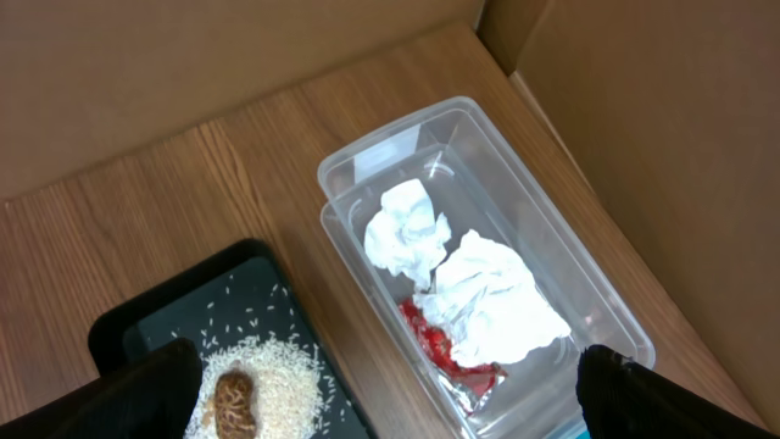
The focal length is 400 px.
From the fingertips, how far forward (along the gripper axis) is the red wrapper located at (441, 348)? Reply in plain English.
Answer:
9.3 inches along the approach axis.
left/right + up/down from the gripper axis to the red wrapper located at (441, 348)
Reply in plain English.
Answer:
It's 2.0 inches right and 8.8 inches down in the gripper's frame.
